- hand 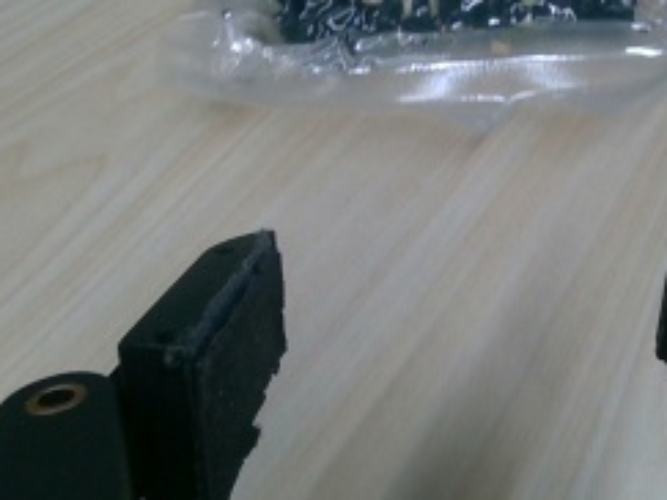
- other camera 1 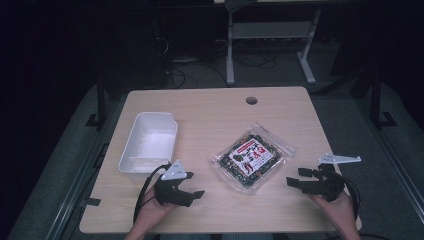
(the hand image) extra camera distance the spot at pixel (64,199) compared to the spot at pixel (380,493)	4.3 centimeters
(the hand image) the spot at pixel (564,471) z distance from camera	13.1 centimeters
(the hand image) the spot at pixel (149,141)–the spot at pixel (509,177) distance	10.7 centimeters
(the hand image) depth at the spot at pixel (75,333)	15.5 centimeters
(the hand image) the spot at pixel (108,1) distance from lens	21.7 centimeters
